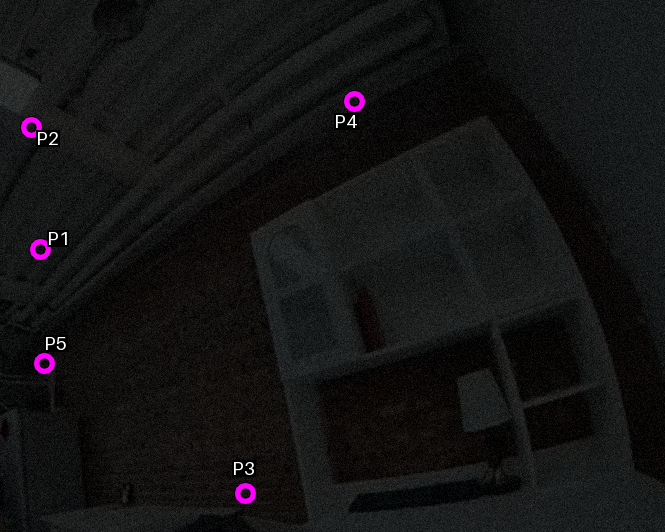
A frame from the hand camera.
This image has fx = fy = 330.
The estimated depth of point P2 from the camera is 1.25 meters.
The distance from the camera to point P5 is 2.45 meters.
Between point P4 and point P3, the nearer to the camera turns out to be point P3.
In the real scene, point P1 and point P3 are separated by 2.61 meters, point to point.
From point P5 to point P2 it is 2.57 meters.
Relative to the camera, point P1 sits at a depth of 2.15 meters.
